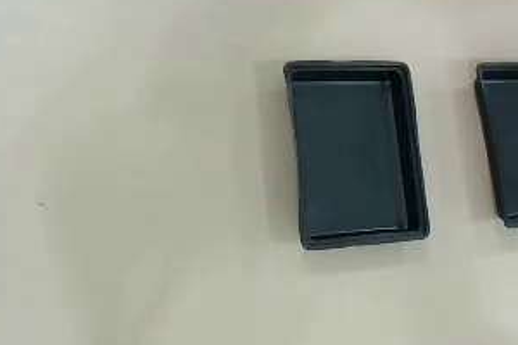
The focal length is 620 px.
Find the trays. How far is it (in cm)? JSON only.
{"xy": [356, 152], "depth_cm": 64.5}
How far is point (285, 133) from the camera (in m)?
0.63
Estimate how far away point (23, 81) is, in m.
0.56
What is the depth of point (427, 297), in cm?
66.2
